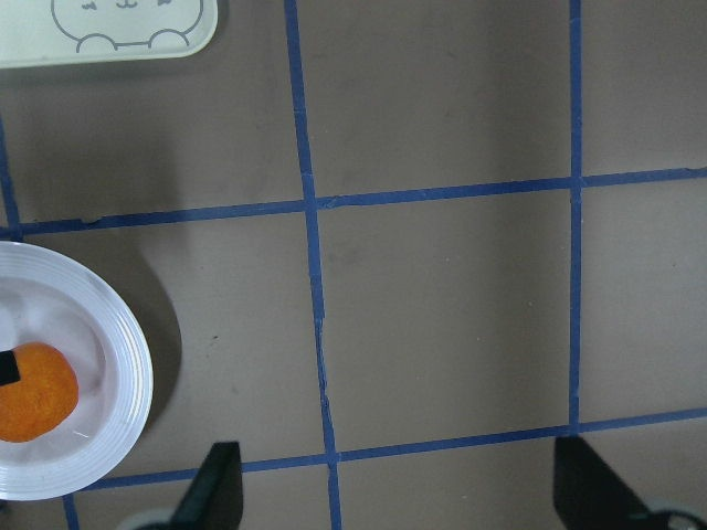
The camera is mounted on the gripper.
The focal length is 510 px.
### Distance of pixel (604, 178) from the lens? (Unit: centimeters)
Around 46.0 centimeters.

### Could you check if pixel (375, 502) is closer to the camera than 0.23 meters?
no

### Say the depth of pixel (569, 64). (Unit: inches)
Close to 17.3 inches.

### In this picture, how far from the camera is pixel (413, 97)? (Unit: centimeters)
Pixel (413, 97) sits about 43.2 centimeters away.

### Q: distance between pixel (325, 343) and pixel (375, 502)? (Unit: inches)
Roughly 6.7 inches.

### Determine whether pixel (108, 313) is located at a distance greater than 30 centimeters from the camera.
yes

